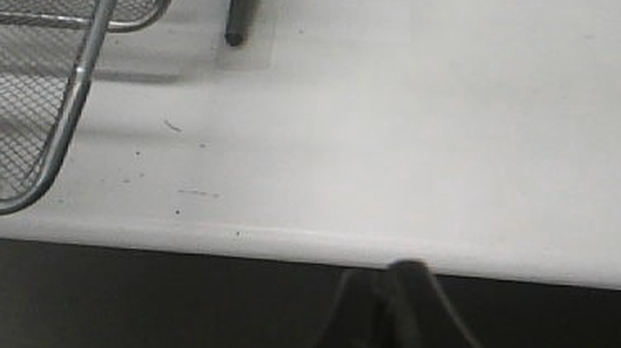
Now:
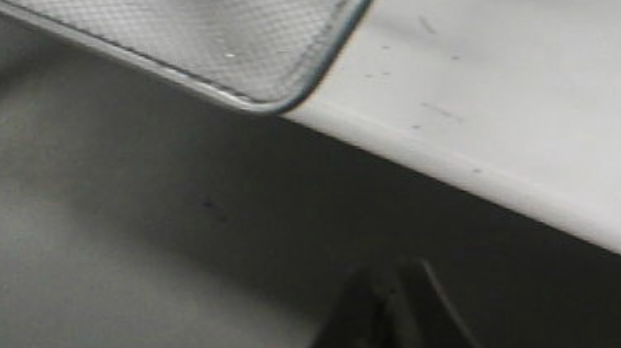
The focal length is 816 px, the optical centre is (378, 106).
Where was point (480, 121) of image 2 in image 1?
[234, 193]
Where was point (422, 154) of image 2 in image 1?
[188, 235]
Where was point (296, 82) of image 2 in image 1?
[32, 168]
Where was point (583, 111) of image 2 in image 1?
[320, 163]
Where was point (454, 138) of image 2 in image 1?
[214, 213]
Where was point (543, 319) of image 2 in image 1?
out of view
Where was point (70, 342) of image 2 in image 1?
out of view
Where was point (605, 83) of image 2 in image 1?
[332, 136]
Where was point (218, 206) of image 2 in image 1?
out of view
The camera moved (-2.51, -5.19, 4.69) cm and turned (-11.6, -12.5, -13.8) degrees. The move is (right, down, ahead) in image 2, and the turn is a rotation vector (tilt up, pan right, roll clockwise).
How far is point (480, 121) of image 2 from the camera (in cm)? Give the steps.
In image 1: (234, 193)
Lens distortion: small
With the camera's turn undone = (234, 193) rotated by (11.6, 12.5, 13.8) degrees = (416, 13)
Shift in y = 13 - 121 = -108 px
Pixels from centre = 13 - 106 = -93 px
Depth = (focal length * move down - pixels from centre * move ahead) / shift = (816 * (-5.19) - (-93) * 4.69) / (-108) = (-4235.04 - (-436.17)) / (-108) = -3798.87 / (-108) = 35.2 cm
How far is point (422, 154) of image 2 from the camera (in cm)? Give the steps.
In image 1: (188, 235)
Lens distortion: small
With the camera's turn undone = (188, 235) rotated by (11.6, 12.5, 13.8) degrees = (364, 42)
Shift in y = 42 - 154 = -112 px
Pixels from centre = 42 - 106 = -64 px
Depth = (focal length * move down - pixels from centre * move ahead) / shift = (816 * (-5.19) - (-64) * 4.69) / (-112) = (-4235.04 - (-300.16)) / (-112) = -3934.88 / (-112) = 35.1 cm
